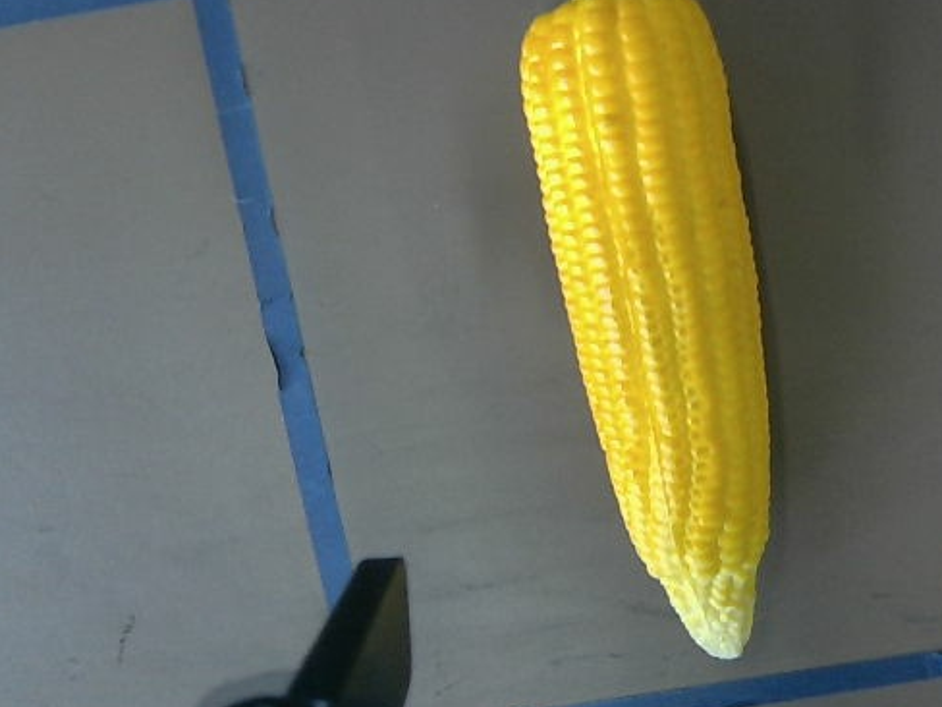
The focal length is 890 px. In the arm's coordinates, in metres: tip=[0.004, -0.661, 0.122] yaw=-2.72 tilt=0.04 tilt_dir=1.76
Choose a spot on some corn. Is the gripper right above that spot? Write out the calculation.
Corn: at (622, 68)
Where the gripper would land: (656, 452)
Offset right in the image ≈ -0.008 m
Offset up in the image ≈ 0.092 m
Image right, in the arm's axes = (cos(yaw), sin(yaw)) = (cos(-2.72), sin(-2.72)) = (-0.912, -0.409)
Image up, in the arm's axes = (-sin(yaw), cos(yaw)) = (0.409, -0.912)
Move = offset right · image right + offset up · image up = -0.008 · (-0.912, -0.409) + 0.092 · (0.409, -0.912) = (0.045, -0.081) m
Target = tip + move = (0.004, -0.661) + (0.045, -0.081) = (0.049, -0.742) m
Distance to move = √(0.045² + (-0.081)²) = 0.093 m
Lined up (within 0.02 m)? 0.093 ≥ 0.02, so no
